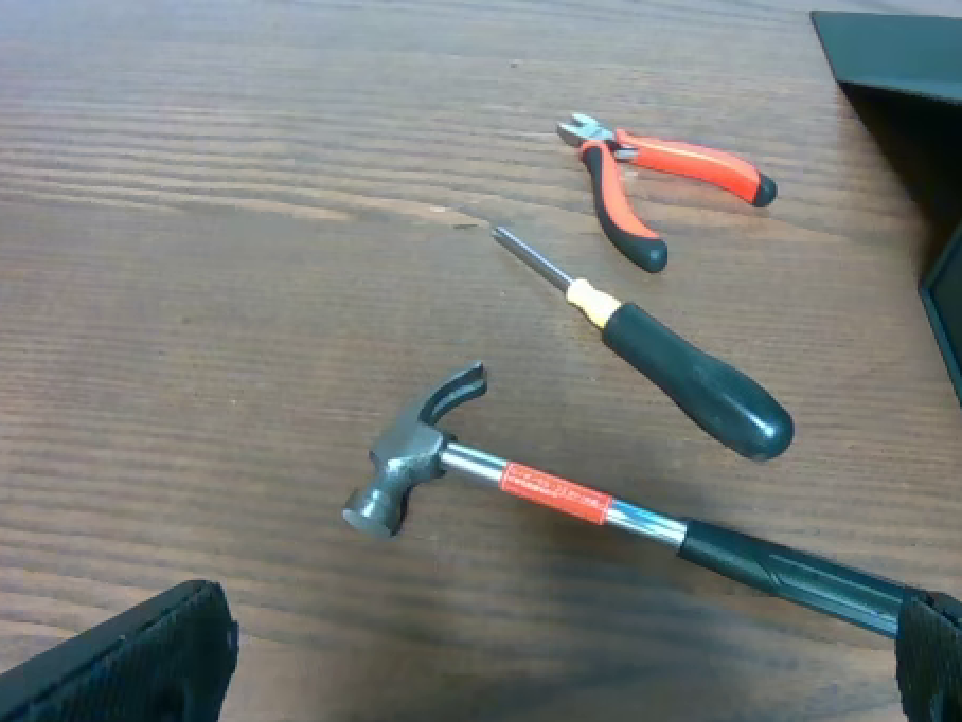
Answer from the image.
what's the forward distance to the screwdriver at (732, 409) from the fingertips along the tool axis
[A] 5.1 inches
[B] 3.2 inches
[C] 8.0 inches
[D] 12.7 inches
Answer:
A
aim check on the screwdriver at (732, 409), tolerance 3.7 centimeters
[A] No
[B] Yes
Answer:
A
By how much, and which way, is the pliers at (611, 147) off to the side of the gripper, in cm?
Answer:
right 1.9 centimeters
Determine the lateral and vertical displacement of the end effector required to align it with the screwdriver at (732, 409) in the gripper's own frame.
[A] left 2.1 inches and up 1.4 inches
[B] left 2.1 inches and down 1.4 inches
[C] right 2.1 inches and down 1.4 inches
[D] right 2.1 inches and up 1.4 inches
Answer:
C
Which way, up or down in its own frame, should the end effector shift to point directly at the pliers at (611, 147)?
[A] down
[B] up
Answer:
B
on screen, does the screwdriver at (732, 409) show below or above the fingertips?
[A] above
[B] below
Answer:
A
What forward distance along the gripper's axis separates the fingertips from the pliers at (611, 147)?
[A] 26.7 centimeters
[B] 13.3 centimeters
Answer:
A
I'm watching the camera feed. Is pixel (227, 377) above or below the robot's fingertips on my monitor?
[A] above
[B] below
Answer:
A
